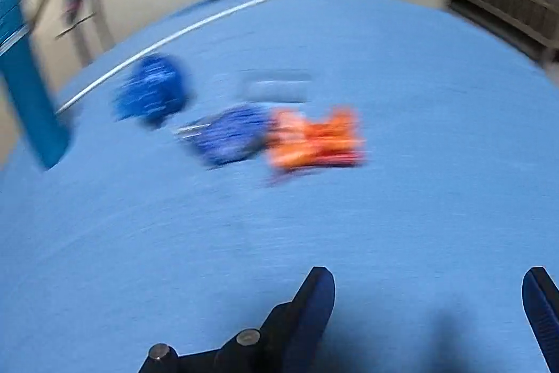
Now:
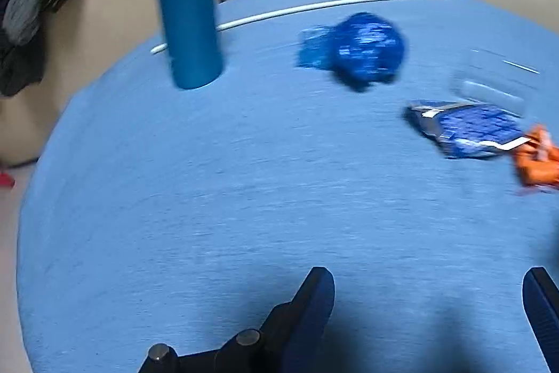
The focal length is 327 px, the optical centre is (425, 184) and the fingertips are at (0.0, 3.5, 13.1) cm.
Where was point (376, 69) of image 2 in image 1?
[163, 104]
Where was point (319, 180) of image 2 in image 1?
[118, 219]
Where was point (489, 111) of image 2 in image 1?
[239, 112]
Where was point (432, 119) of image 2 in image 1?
[200, 136]
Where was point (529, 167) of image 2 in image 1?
[281, 154]
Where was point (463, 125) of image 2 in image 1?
[223, 132]
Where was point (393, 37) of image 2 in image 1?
[171, 69]
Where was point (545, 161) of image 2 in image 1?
[299, 142]
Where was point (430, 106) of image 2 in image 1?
[200, 124]
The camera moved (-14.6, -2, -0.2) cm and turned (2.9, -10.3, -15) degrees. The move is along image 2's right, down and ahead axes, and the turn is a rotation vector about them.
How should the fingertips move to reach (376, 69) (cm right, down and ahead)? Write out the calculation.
In image 1: (163, 104)
Lens distortion: too large to triangulate
Depth ~ 29.1 cm
Right of the camera ~ -4.6 cm
Down from the camera ~ -10.8 cm
From the fingertips = (right, down, depth) - fingertips = (-4.6, -10.8, 29.1) - (0.0, 3.5, 13.1) = (-4.6, -14.3, 16.0) cm
Would the fingertips close on that exact spot? no
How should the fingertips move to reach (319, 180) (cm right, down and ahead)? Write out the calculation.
In image 1: (118, 219)
Lens distortion: too large to triangulate
Depth ~ 22.7 cm
Right of the camera ~ -7.7 cm
Down from the camera ~ -0.3 cm
From the fingertips = (right, down, depth) - fingertips = (-7.7, -0.3, 22.7) - (0.0, 3.5, 13.1) = (-7.7, -3.8, 9.6) cm
Would the fingertips close on that exact spot? no
